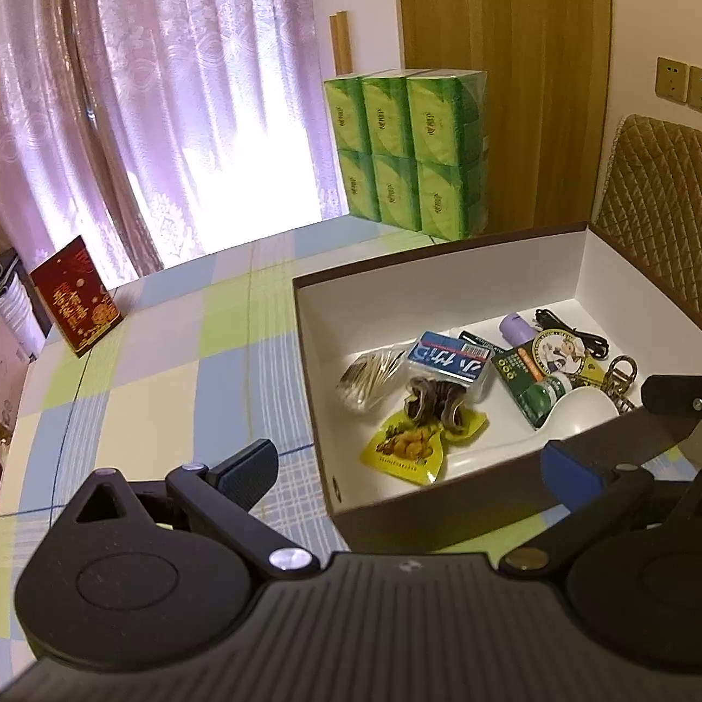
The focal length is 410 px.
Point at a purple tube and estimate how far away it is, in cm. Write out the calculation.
Pixel: (518, 328)
Edges: (502, 320), (529, 341)
Span in the image = √((529 - 502)² + (341 - 320)²) = 34 px
Physical span ≈ 3.8 cm
Depth = focal length · physical span / span in the image = 410 · 3.8 / 34 = 45.8 cm
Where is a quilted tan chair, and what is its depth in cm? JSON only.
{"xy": [689, 217], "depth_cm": 60.3}
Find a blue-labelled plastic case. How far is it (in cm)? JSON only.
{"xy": [450, 364], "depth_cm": 39.1}
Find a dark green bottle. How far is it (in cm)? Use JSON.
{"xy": [532, 391], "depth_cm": 36.7}
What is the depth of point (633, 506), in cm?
7.6
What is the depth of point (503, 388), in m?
0.404
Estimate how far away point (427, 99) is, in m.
0.469
